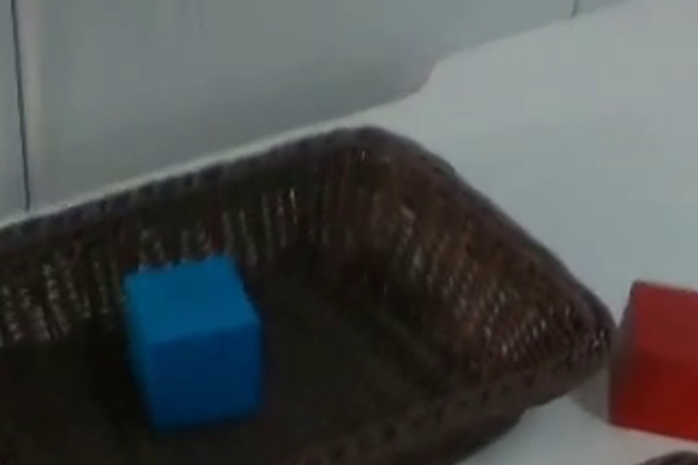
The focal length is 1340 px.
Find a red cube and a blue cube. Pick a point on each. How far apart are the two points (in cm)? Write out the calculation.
Red cube: pixel (683, 354), depth ≈ 59.5 cm
Blue cube: pixel (189, 316), depth ≈ 57.1 cm
Difference in the image plane ≈ 21.8 cm
Depth difference = 59.5 − 57.1 = 2.4 cm
Distance = √(difference in the image plane² + depth difference²) = √(21.8² + 2.4²) = 21.9 cm
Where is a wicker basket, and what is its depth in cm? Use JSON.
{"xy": [420, 321], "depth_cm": 65.4}
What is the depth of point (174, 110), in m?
0.786
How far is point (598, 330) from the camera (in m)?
0.575
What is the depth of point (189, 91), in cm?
78.2
